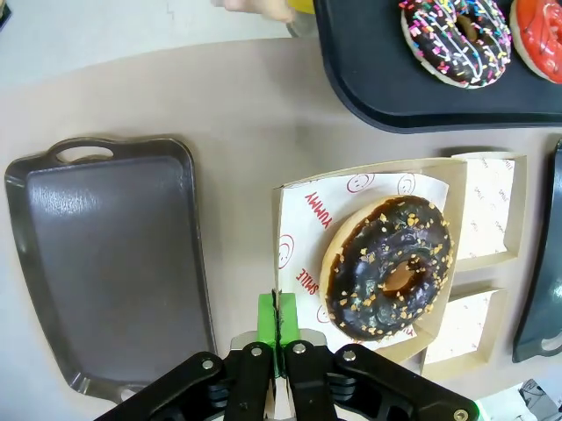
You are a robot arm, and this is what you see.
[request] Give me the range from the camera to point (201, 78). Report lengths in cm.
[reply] 32.0 centimeters
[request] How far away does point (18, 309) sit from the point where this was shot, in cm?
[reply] 38.9 centimeters
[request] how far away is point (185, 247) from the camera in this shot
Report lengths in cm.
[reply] 36.2 centimeters
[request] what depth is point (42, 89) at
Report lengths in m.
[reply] 0.311 meters
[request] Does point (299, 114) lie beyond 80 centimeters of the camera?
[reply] no
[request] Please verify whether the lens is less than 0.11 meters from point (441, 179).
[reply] no
